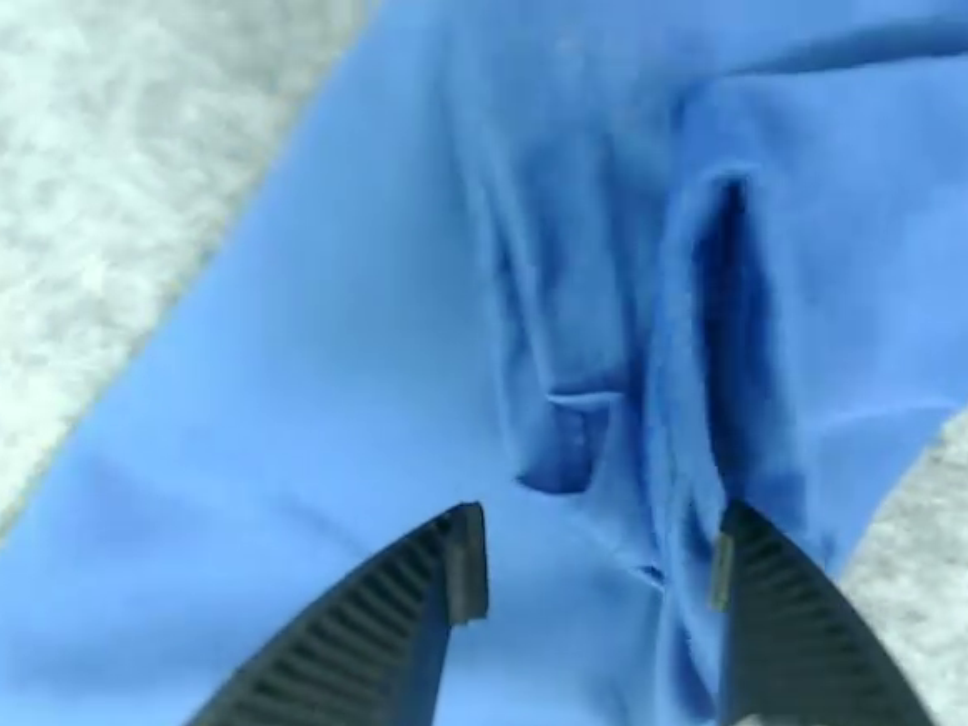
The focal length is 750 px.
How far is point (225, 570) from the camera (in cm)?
16.3
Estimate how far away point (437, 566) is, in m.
0.114
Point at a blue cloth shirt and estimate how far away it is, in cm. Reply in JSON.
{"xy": [334, 415], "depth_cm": 15.1}
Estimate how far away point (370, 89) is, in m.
0.132
